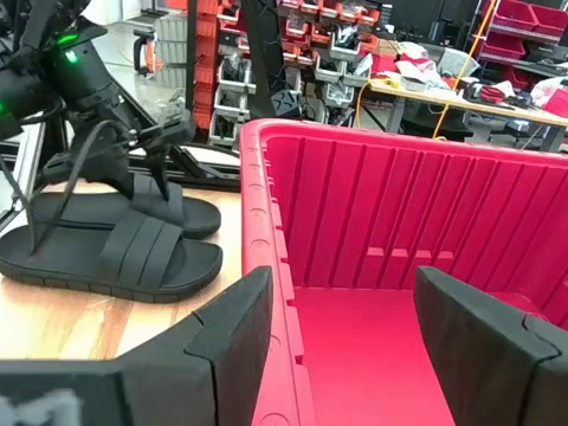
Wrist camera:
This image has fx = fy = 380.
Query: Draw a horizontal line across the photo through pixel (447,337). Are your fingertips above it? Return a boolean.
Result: True.
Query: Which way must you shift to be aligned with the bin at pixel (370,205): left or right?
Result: Pretty sure it's right.
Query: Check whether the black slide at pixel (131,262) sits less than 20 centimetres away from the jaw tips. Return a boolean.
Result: False
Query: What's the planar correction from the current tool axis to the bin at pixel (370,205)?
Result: In the end effector's frame, pointing the fingers straight at the bin at pixel (370,205) calls for a shift of 6.4 centimetres to the right and 9.0 centimetres down.
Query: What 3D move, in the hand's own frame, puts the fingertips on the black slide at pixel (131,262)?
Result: Go 20.1 centimetres to the left, 13.8 centimetres down and 27.2 centimetres forward.
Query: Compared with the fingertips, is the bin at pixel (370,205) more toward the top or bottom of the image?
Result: The bin at pixel (370,205) is nearer the top of the image than the fingertips.
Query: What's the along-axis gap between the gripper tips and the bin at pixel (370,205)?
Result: It's 32.3 centimetres.
